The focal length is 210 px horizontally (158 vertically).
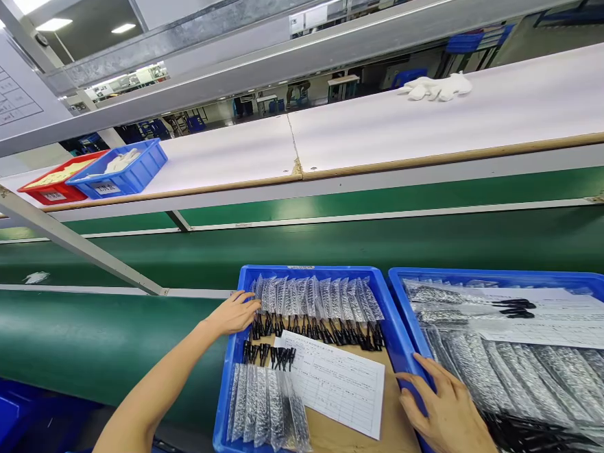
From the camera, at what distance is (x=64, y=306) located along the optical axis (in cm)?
63.5

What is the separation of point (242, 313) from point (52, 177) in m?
0.611

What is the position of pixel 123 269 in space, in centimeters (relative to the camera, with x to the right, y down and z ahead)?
(-54.4, 18.3, 53.1)

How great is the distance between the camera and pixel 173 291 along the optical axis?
73.4 cm

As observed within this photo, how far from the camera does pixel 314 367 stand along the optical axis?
530 millimetres

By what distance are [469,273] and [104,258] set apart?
37.86 inches

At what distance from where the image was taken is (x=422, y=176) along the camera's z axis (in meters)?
0.383

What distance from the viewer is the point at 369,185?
1.191ft

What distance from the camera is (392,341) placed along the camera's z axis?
574mm

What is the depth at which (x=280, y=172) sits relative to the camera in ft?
1.100

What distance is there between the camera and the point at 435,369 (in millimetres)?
474

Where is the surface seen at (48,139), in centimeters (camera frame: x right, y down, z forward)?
(-28.7, -14.0, 16.8)

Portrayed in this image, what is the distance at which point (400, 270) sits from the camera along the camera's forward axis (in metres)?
0.673

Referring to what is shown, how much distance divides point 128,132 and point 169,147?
290.26 inches

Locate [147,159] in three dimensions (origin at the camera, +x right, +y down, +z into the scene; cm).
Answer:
(-29.0, -17.9, 34.9)
